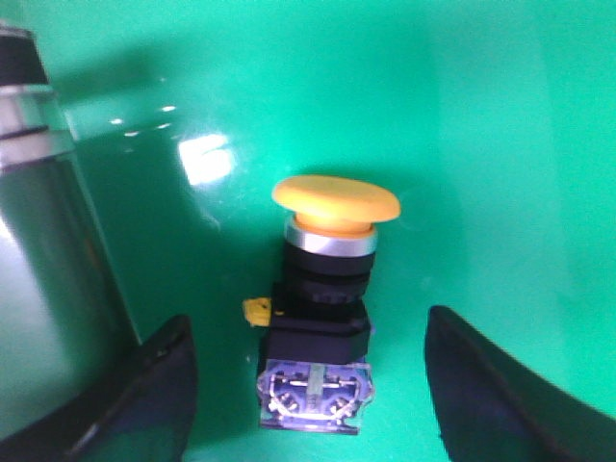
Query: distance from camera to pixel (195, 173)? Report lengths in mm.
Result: Pixel (195, 173) sits about 160 mm away.
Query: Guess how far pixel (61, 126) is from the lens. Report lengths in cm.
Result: 12.1 cm.
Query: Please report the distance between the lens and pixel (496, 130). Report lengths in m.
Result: It's 0.166 m away.
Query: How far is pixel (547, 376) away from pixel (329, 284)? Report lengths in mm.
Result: Around 108 mm, point to point.
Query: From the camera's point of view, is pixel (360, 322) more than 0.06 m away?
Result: Yes
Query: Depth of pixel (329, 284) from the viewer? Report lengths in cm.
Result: 13.8 cm, roughly.
